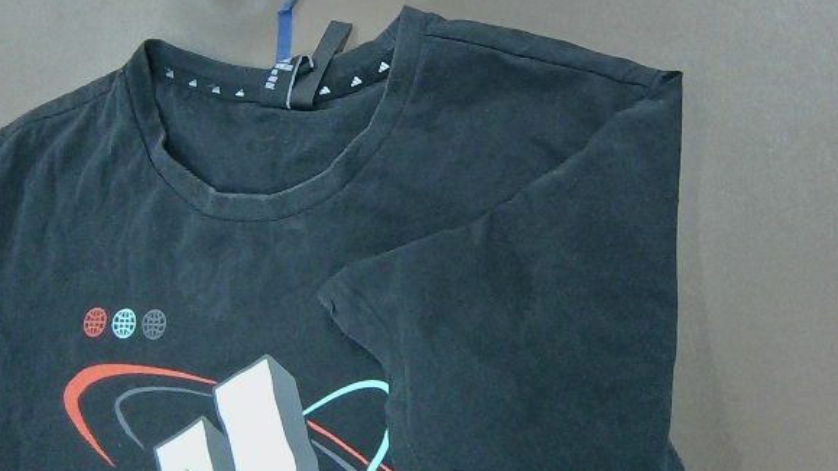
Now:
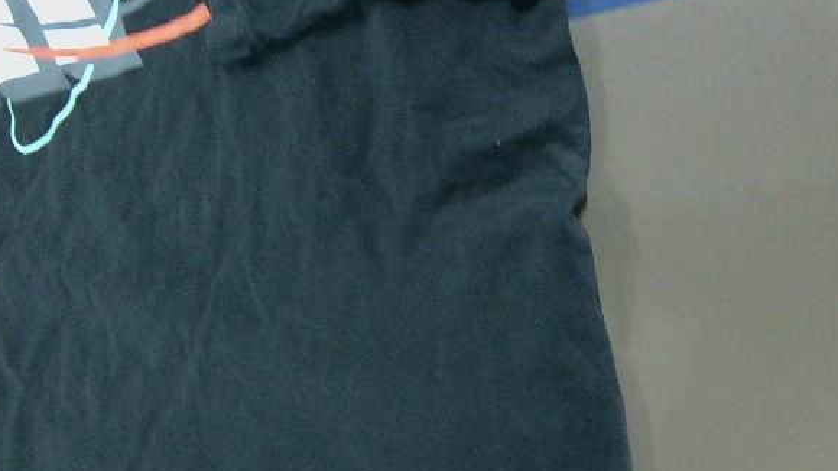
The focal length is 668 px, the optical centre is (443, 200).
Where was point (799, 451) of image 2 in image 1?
out of view
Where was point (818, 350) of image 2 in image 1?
out of view
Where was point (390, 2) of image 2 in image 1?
out of view
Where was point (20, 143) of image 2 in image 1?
out of view
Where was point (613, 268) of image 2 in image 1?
out of view
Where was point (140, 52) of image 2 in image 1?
out of view
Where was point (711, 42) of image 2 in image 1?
out of view
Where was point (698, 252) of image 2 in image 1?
out of view
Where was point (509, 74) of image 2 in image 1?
out of view
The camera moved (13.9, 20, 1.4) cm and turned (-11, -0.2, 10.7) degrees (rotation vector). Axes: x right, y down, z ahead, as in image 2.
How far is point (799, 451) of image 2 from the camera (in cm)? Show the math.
Same point in image 1: out of view, so can't triangulate
Estimated depth: about 23.2 cm
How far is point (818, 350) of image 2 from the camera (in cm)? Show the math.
Same point in image 1: out of view, so can't triangulate
Estimated depth: about 23.0 cm
